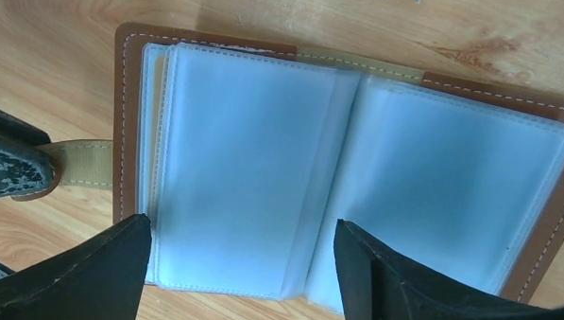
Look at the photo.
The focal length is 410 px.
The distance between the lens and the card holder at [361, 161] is 13.9 centimetres.
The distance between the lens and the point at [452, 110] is 12.6 centimetres.
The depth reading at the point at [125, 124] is 13.4 centimetres.
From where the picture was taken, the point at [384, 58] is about 13.8 centimetres away.
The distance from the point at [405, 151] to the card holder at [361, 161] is 1.5 centimetres.
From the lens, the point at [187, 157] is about 13.6 centimetres away.
